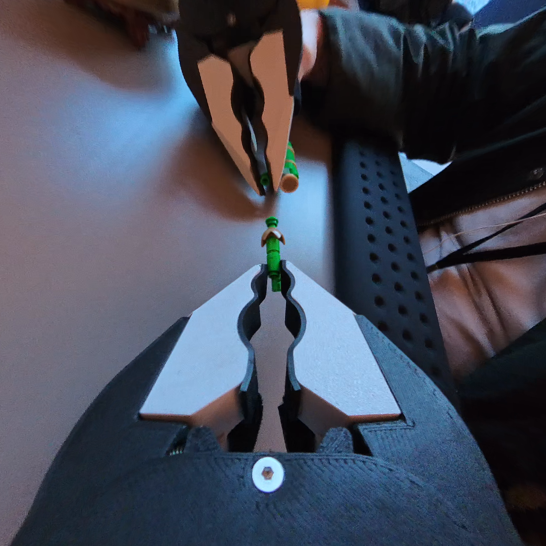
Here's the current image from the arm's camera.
**What's the distance from my viewpoint to pixel (x=458, y=130)? A rough figure will do. Don't use digits.**
thirty-six centimetres

**What's the distance from my viewpoint to pixel (x=370, y=140)? A rough figure will do. Don't use digits.**
thirty-four centimetres

**What's the distance from my viewpoint to pixel (x=530, y=330)? A rough figure will do. Don't use digits.**
twenty-three centimetres

**What's the distance from my viewpoint to pixel (x=390, y=422)? A rough figure will do. Don't use digits.**
six centimetres

**What's the distance from my viewpoint to pixel (x=500, y=171)? A rough figure will do. Don't use digits.**
thirty-one centimetres

**What's the distance from my viewpoint to pixel (x=197, y=292)? A rough figure will do. Don't use digits.**
sixteen centimetres

**From the camera, how far is pixel (x=287, y=101)? A rough figure will do. Don't use digits.**
twenty centimetres

